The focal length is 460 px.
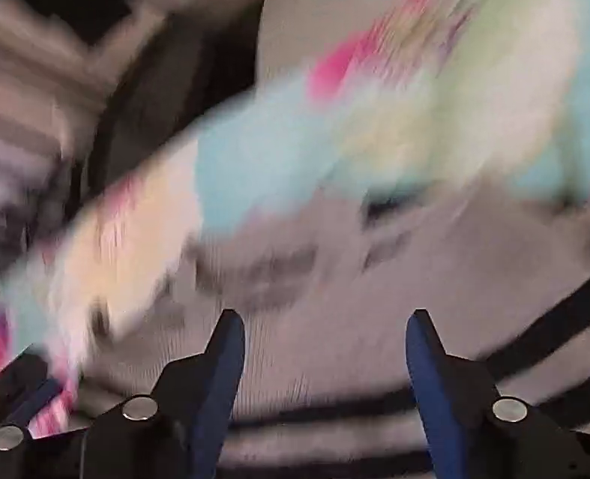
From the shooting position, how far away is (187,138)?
352mm

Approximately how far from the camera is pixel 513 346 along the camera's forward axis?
16.3 cm

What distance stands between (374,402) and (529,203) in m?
0.11

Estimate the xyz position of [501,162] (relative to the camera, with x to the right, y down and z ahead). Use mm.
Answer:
(89, -32, 182)

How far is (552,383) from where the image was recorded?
148 millimetres

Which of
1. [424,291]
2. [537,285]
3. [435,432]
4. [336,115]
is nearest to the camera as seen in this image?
[435,432]

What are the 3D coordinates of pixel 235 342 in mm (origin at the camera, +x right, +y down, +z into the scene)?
(-16, 27, 118)

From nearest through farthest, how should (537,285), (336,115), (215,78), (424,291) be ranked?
(537,285)
(424,291)
(336,115)
(215,78)

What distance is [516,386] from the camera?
15.9 centimetres

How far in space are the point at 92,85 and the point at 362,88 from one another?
768mm

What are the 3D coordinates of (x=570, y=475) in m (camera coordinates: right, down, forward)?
(0.043, 0.039, 0.057)

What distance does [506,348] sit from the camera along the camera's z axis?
165 mm

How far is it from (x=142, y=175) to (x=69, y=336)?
19.5 centimetres

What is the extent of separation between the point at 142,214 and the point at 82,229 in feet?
0.42

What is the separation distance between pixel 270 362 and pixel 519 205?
6.09 inches

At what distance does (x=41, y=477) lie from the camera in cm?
6.7

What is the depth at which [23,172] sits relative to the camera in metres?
1.10

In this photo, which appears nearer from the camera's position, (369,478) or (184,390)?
(184,390)

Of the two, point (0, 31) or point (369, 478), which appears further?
point (0, 31)

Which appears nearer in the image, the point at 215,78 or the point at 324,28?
the point at 324,28

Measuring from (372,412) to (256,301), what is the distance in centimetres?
10.3

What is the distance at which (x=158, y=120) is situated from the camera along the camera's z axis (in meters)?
0.63

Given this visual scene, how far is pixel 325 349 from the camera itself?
228 millimetres
